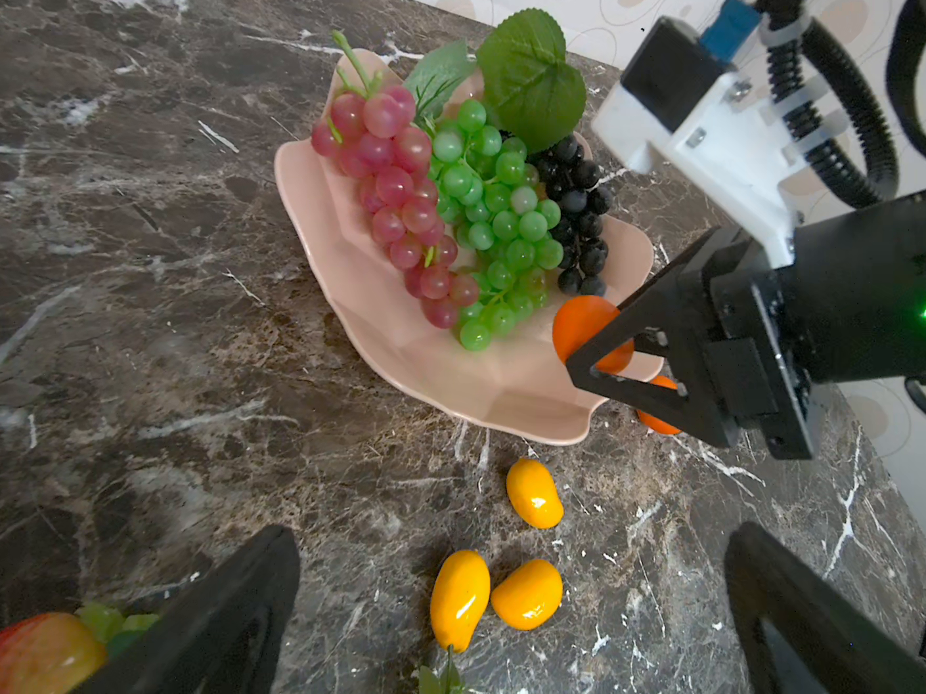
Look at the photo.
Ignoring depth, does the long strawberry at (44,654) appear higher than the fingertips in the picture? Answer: No.
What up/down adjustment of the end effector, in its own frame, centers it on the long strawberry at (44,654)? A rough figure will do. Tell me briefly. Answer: You need 6 centimetres down.
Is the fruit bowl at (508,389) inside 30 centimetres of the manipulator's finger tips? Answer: Yes.
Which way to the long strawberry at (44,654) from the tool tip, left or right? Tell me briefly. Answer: Should be left.
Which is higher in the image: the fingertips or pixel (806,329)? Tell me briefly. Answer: In the image, pixel (806,329) appears higher than the fingertips.
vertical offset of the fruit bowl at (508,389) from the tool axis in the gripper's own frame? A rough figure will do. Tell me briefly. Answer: Shift 7 centimetres down.
